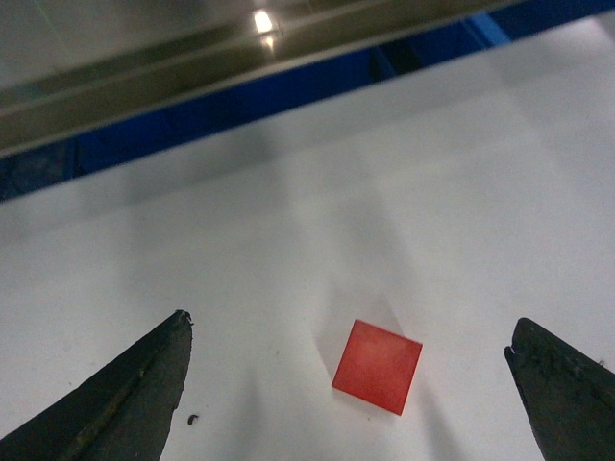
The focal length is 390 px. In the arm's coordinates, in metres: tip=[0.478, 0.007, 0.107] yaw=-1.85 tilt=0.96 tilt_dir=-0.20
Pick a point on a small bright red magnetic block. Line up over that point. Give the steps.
Small bright red magnetic block: at (377, 367)
Spot straight below the gripper: (355, 366)
Error right in the picture ~ 0.011 m
Error up in the picture ~ -0.001 m
Picture right, in the arm's axes = (cos(yaw), sin(yaw)) = (cos(-1.85), sin(-1.85)) = (-0.276, -0.961)
Picture up, in the arm's axes = (-sin(yaw), cos(yaw)) = (0.961, -0.276)
Move = error right * picture right + error up * picture up = 0.011 * (-0.276, -0.961) + (-0.001) * (0.961, -0.276) = (-0.004, -0.010) m
Goal = tip + move = (0.478, 0.007) + (-0.004, -0.010) = (0.474, -0.003) m
Length of the move = sqrt((-0.004)**2 + (-0.010)**2) = 0.011 m
Already lined up (within 0.02 m)? 0.011 < 0.02, so yes
